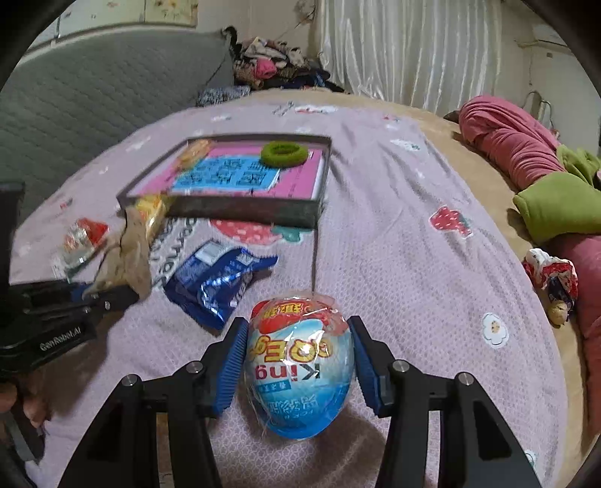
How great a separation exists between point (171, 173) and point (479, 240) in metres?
0.492

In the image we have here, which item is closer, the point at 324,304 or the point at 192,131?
the point at 324,304

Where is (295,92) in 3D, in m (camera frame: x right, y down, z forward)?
(-0.021, -1.057, 1.152)

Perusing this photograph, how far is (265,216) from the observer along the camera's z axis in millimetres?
245

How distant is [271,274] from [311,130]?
40.6 centimetres

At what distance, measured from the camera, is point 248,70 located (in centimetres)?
125.8

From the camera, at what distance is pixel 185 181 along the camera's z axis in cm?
32.5

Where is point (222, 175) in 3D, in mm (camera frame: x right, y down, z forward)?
(-118, -134, 326)

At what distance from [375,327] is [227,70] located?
1.842m

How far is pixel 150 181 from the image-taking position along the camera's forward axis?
328mm

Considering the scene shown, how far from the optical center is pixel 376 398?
0.063 metres

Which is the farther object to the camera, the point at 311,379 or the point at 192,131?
the point at 192,131

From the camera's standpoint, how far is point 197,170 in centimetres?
34.9

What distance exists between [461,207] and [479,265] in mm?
127

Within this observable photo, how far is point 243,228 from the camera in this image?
0.799ft

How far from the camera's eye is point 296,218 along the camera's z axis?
24.2cm

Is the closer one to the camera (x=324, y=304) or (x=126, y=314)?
(x=324, y=304)

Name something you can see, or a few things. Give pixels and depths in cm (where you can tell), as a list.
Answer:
- blue-and-red wrapped toy egg [301,372]: 8.0 cm
- grey headboard [94,94]
